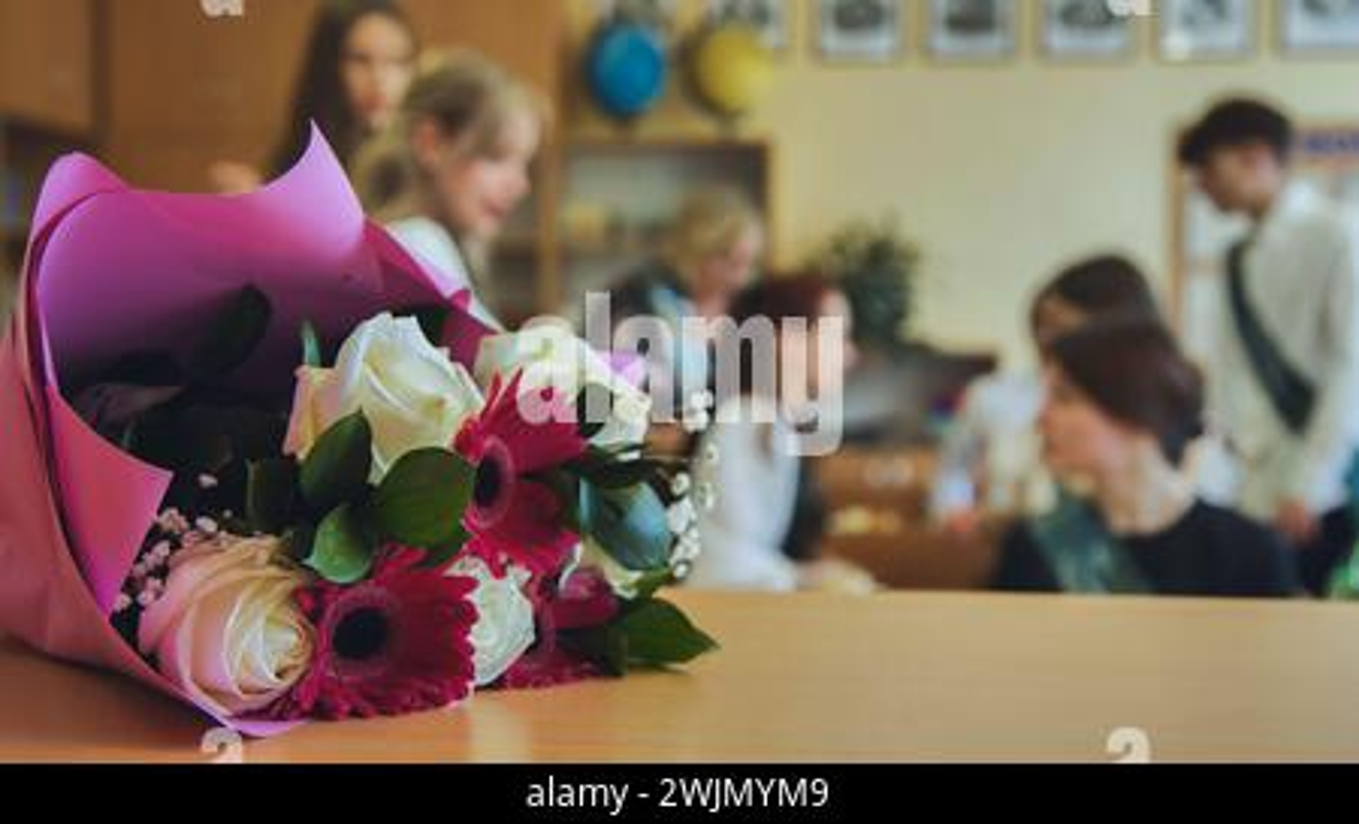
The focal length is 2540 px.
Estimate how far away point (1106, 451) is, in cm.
367.4
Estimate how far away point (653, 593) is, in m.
2.154
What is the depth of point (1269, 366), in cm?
508.5
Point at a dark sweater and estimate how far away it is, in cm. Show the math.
Position in the image: (1176, 559)
Endpoints: (1001, 559), (1291, 559)
Size in pixels = 1291 - 1001 = 290 px
Actual size ≈ 40.8 cm
Depth = focal length * actual size / size in pixels = 2540 * 40.8 / 290 = 357.4 cm
